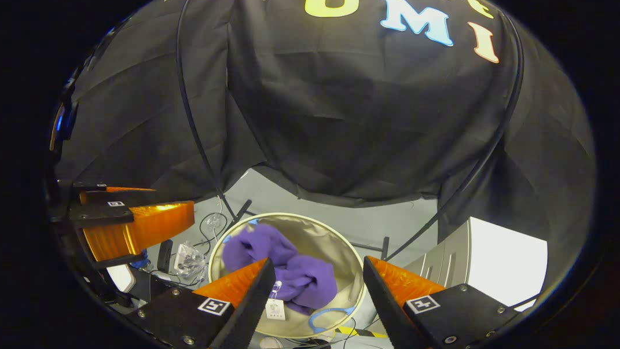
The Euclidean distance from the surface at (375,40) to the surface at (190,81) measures 35.2 inches.
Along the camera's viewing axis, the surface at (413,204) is 46.5 inches out.
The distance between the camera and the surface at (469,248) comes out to 11.7 inches.
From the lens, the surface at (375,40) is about 21.2 inches away.
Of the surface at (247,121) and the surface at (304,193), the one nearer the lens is the surface at (247,121).
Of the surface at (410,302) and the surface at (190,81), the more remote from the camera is the surface at (190,81).
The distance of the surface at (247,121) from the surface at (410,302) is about 42.1 inches.
